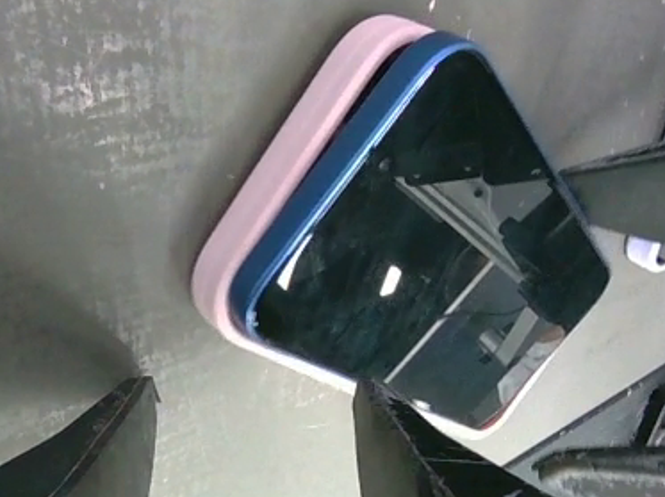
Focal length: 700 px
Can you measure the surface at x=626, y=268 to the surface at x=147, y=260? No need to be exact. Spell it out.
Answer: twenty-two centimetres
What distance is there between the surface at x=120, y=350 and the surface at x=443, y=300? No need to be exact. Spell it out.
Answer: eight centimetres
When you look at this picture and think about how far things are from the camera, which would you say is nearer, the surface at x=626, y=268 or the surface at x=507, y=175?
Answer: the surface at x=507, y=175
Need to know how much deeper the surface at x=533, y=373 is than the surface at x=443, y=300. No need to be exact. Spell it out.
Answer: six centimetres
Would you say the surface at x=120, y=350 lies more than 30 centimetres from where the camera is?
Answer: no
Which one is more distant from the lens: the surface at x=646, y=116 or the surface at x=147, y=260?
Answer: the surface at x=646, y=116
Determine the distance from the surface at x=507, y=175 to the surface at x=533, y=373. No need to be exact. Spell it out.
Answer: nine centimetres
